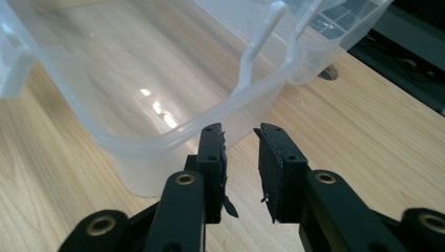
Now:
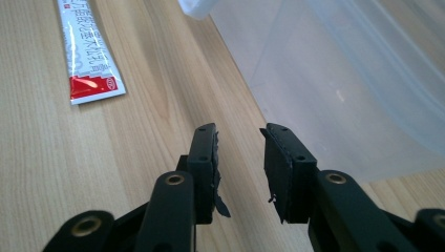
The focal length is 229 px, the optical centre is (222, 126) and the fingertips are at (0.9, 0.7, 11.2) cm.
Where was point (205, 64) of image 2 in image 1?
[50, 125]
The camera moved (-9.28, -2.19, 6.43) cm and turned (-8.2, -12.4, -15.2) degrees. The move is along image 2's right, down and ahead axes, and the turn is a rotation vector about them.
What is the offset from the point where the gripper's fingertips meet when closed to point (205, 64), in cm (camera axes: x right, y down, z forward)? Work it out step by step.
In image 1: (50, 125)
Lens distortion: small
With the camera's turn undone = (50, 125) rotated by (8.2, 12.4, 15.2) degrees = (124, 60)
Disparity in x = 124 − 205 = -81 px
Pixels from centre = 124 − 222 = -98 px
Depth = (focal length × move right − pixels from centre × move ahead) / disparity = (229 × (-9.28) − (-98) × 6.43) / (-81) = (-2125.12 − (-630.14)) / (-81) = -1494.98 / (-81) = 18.5 cm
Right of the camera = (x − centre x) × depth / focal length = (205 − 222) × 18.5 / 229 = -1.4 cm
Down from the camera = (y − centre y) × depth / focal length = (64 − 126) × 18.5 / 229 = -5.0 cm
From the fingertips = (right, down, depth) − fingertips = (-1.4, -5.0, 18.5) − (0.9, 0.7, 11.2) = (-2.3, -5.7, 7.3) cm
Would closing now pinch that exact spot? no
